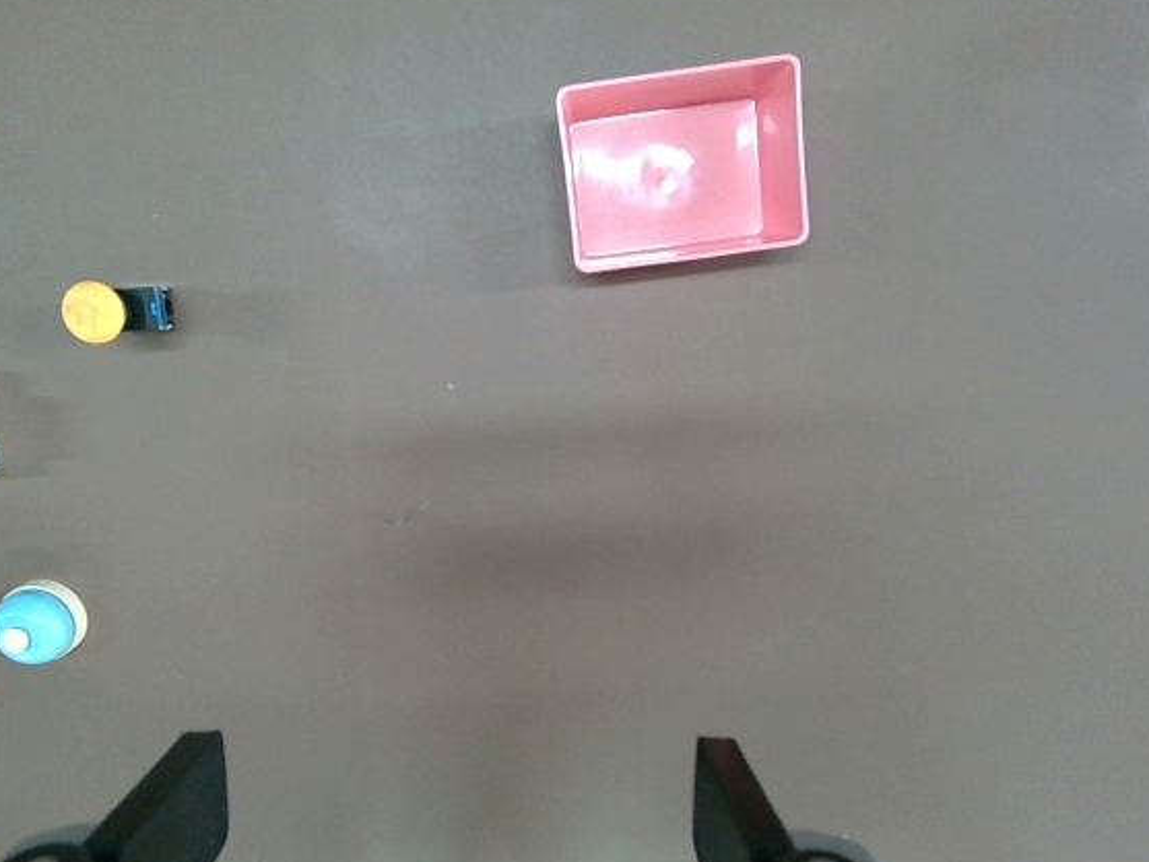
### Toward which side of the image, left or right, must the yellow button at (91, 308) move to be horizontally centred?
right

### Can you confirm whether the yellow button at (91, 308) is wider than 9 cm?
nope

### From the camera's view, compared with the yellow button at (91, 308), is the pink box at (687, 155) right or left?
right

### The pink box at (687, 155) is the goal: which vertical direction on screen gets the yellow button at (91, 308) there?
up

